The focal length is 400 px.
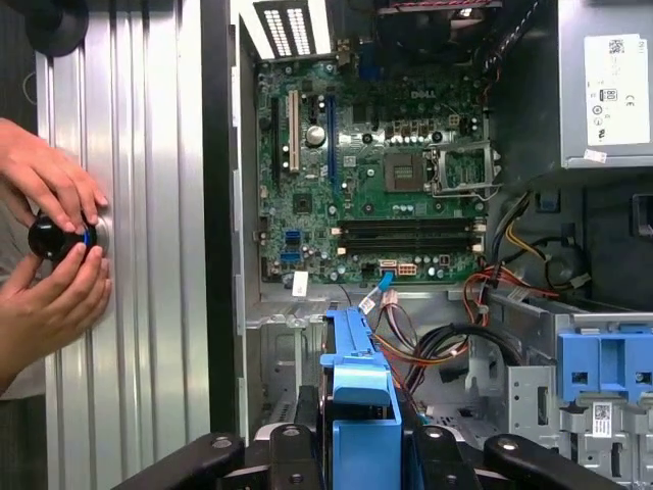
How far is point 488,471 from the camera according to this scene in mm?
103

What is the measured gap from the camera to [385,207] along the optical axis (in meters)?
0.440

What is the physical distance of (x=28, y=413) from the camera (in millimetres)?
1351

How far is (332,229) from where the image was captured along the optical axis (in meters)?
0.425

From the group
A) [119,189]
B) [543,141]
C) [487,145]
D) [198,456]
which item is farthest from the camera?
[119,189]

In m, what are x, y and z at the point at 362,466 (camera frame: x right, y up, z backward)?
(0.011, -0.064, -0.119)

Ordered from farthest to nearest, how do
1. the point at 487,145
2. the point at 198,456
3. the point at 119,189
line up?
1. the point at 119,189
2. the point at 487,145
3. the point at 198,456

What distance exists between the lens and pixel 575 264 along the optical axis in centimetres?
43.0

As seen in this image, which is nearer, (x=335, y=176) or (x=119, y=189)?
(x=335, y=176)

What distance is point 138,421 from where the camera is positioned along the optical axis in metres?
0.480

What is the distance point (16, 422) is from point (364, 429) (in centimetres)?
171.8

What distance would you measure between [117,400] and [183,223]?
0.228m

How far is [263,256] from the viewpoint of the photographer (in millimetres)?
449

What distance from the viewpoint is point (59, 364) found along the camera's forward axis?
1.596 feet

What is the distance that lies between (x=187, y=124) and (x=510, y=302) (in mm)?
398

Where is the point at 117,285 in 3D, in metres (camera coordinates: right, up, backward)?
(-0.249, -0.042, -0.479)

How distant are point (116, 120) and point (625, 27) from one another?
50.2 cm

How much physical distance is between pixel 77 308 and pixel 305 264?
0.854 ft

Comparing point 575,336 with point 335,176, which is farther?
point 335,176

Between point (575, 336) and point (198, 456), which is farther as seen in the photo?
point (575, 336)

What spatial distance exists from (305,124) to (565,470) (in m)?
0.404

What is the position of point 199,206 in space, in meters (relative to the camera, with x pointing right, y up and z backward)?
(-0.149, 0.051, -0.473)

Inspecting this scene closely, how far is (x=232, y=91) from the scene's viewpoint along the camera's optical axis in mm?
295
